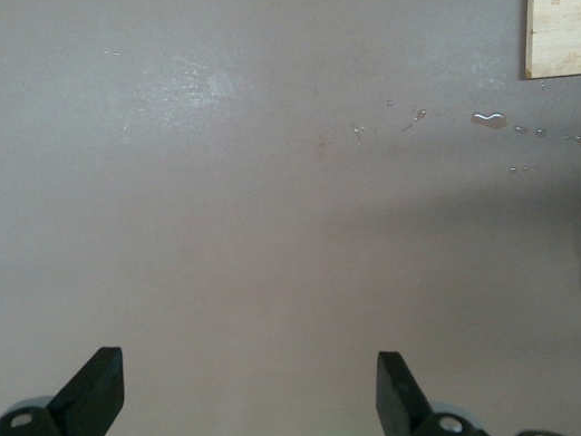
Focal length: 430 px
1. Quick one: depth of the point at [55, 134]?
Roughly 565 mm.
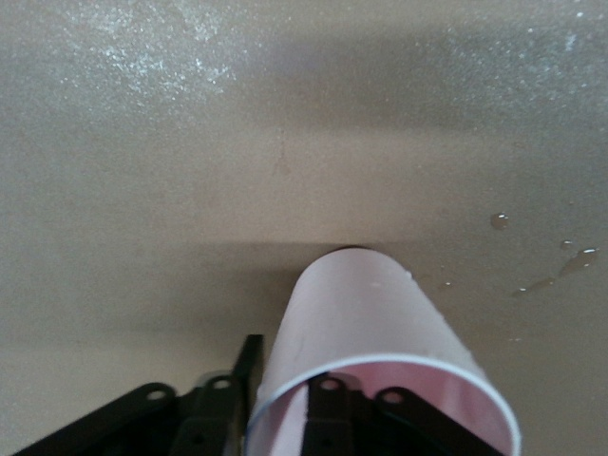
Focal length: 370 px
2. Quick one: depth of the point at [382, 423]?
Roughly 106 mm.
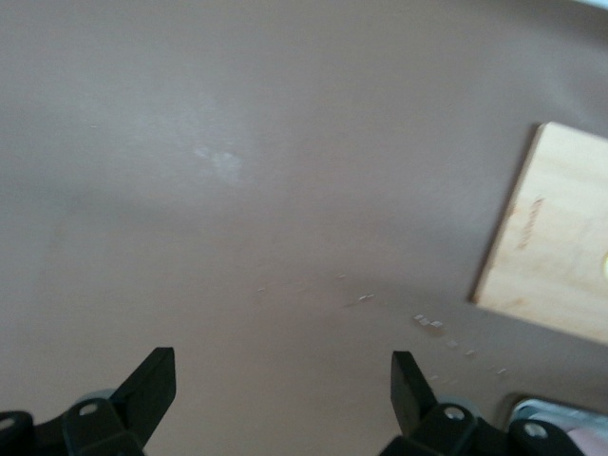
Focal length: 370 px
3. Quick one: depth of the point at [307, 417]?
Roughly 507 mm.
